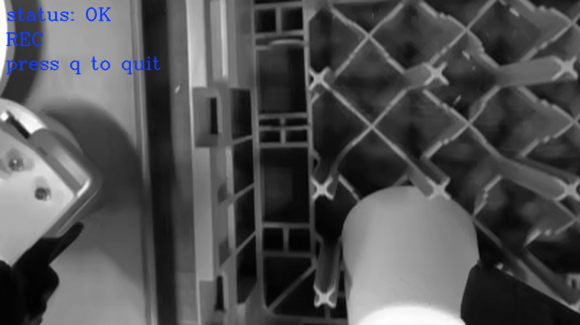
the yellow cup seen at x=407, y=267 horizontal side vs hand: Right
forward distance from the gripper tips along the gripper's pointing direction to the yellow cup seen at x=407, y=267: 9.3 cm
